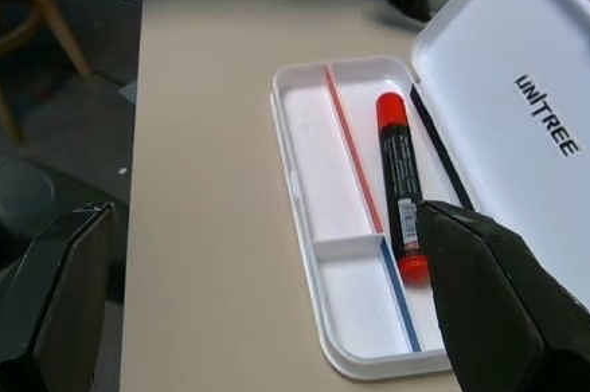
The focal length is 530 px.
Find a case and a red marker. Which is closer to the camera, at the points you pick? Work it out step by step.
Case: pixel (534, 100), depth ≈ 25.4 cm
Red marker: pixel (393, 129), depth ≈ 29.1 cm
Compare the depths: 25.4 < 29.1
Closer to the camera: case
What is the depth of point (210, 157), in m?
0.305
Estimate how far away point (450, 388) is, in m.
0.213
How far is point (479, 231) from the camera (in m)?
0.097
